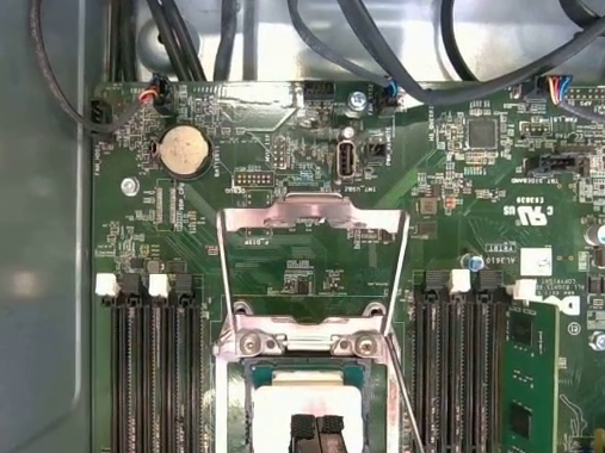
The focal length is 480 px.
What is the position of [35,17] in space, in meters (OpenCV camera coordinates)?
(-0.089, -0.069, 0.157)

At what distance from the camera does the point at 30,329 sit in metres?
0.15

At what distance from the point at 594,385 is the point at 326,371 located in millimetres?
112

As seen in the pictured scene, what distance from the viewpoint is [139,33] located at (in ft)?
0.71

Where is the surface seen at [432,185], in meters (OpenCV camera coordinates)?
(0.053, -0.017, 0.197)

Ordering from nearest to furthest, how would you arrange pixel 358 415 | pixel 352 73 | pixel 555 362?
pixel 555 362 → pixel 358 415 → pixel 352 73

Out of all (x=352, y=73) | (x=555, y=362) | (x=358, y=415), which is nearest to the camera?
(x=555, y=362)

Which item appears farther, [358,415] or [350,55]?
[350,55]

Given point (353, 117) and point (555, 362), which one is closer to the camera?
point (555, 362)

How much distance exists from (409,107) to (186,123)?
0.302 ft

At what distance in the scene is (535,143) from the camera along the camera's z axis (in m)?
0.20

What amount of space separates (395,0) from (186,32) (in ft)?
0.31

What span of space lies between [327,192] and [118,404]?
123mm

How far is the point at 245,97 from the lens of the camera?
7.83 inches

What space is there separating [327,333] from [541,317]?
0.256 feet

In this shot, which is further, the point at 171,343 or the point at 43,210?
the point at 171,343

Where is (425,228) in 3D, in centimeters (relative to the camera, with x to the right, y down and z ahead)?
(5.0, 0.1, 19.6)

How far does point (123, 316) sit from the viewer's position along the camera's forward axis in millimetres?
189

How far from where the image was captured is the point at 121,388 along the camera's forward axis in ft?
0.62

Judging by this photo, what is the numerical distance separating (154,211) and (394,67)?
0.357ft

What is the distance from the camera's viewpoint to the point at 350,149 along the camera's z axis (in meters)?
0.19

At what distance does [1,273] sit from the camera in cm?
13.9

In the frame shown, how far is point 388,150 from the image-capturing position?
198 mm
